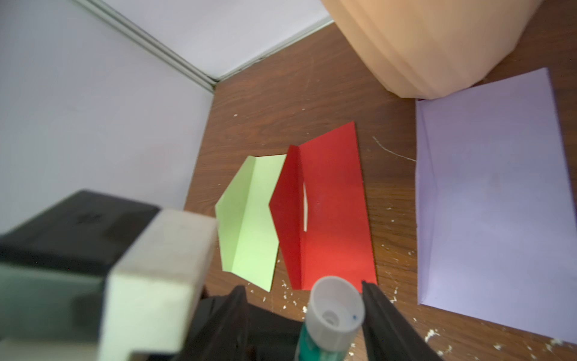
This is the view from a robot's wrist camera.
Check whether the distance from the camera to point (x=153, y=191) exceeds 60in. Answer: No
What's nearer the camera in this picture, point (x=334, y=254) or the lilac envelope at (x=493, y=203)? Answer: The lilac envelope at (x=493, y=203)
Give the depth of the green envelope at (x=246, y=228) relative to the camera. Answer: About 41.9cm
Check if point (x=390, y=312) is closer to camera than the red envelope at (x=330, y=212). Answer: Yes
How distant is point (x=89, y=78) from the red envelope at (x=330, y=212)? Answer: About 63.9cm
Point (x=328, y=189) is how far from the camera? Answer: About 32.9cm
